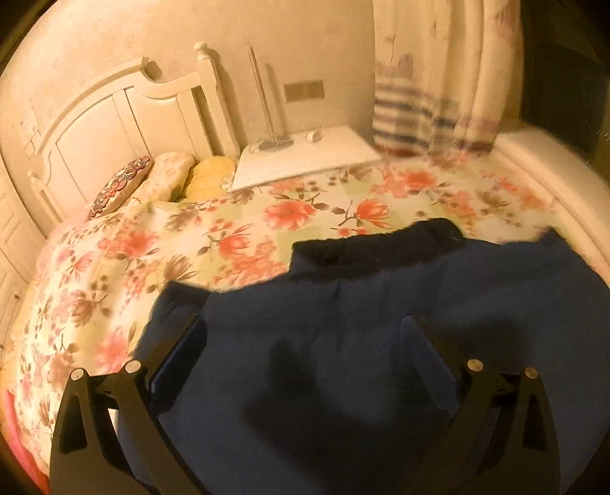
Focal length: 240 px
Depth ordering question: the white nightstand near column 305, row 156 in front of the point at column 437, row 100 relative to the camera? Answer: No
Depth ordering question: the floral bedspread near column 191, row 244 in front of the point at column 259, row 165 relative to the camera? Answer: Yes
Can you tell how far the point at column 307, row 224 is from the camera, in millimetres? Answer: The z-distance from the camera to the point at column 307, row 224 is 334 millimetres.
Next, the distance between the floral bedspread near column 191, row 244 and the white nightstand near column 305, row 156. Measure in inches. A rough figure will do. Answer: The real-world distance between the floral bedspread near column 191, row 244 and the white nightstand near column 305, row 156 is approximately 24 inches.
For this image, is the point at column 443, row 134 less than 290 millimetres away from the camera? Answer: No
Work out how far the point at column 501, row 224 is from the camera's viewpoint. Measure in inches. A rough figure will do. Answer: Measured from the camera, the point at column 501, row 224 is 11 inches away.
